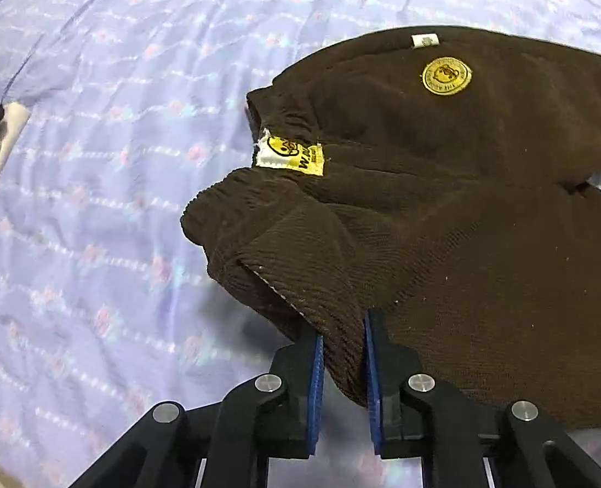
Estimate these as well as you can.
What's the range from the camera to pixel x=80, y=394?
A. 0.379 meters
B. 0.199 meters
B
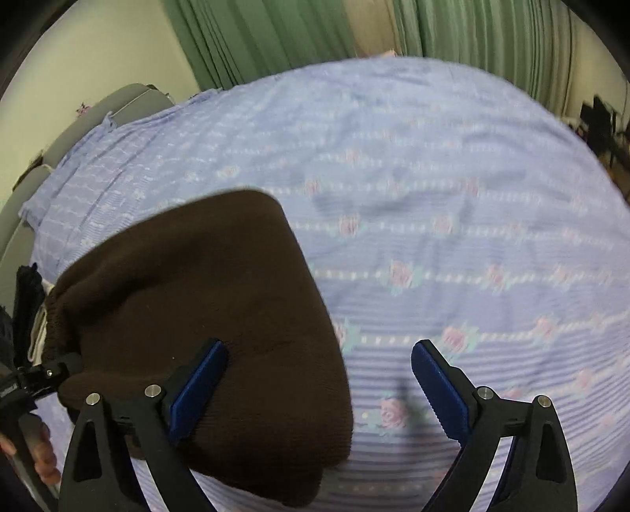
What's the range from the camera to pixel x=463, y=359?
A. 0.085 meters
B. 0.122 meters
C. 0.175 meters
B
